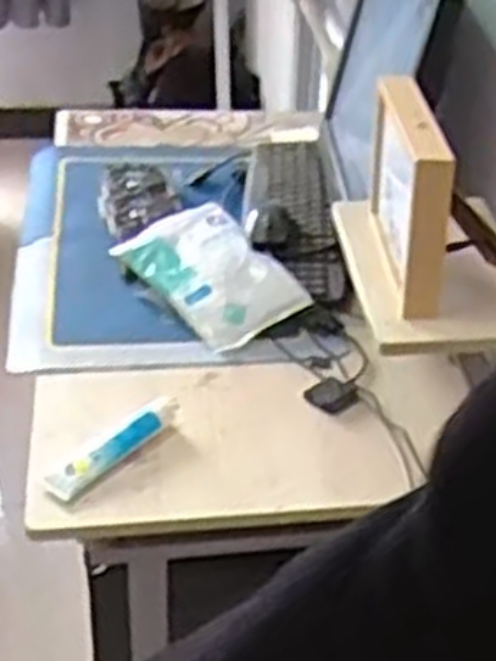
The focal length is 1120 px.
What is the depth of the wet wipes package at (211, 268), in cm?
146.2
